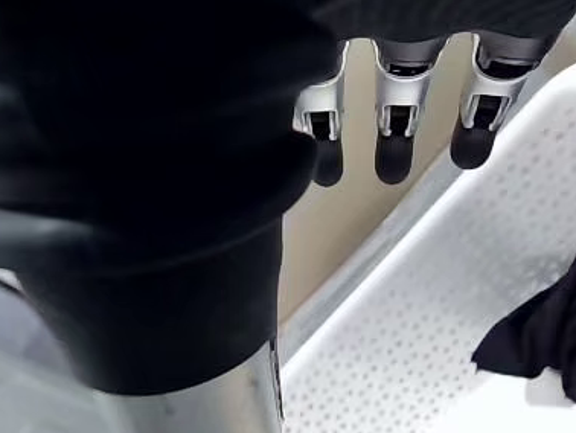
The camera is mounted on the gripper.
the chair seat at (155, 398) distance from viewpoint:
Not in this picture.
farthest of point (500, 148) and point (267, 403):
Point (500, 148).
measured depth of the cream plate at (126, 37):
Not visible.
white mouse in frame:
No.
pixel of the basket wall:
(407, 296)
